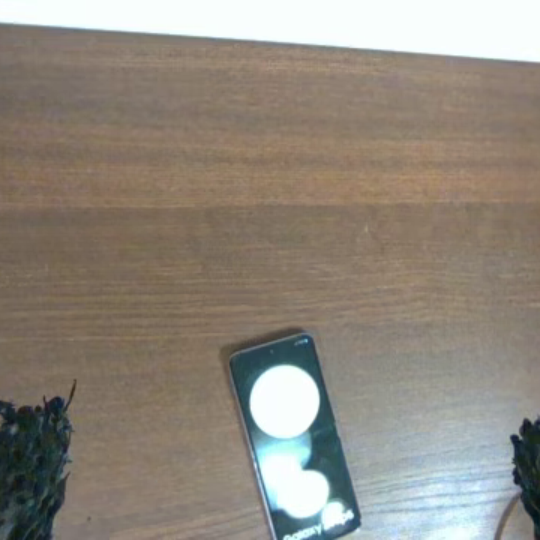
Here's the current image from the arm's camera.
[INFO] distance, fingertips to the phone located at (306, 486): 32 centimeters
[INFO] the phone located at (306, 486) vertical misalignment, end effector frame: down by 25 centimeters
